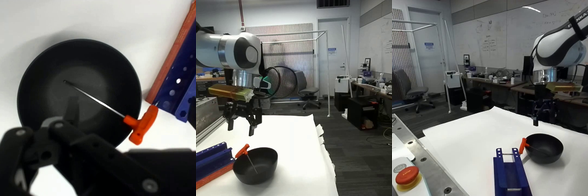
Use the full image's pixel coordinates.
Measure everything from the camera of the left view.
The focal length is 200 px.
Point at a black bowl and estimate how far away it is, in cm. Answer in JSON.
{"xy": [78, 56], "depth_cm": 33.7}
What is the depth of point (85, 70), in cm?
35.2
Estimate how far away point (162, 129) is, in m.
0.395
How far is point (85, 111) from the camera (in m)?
0.364
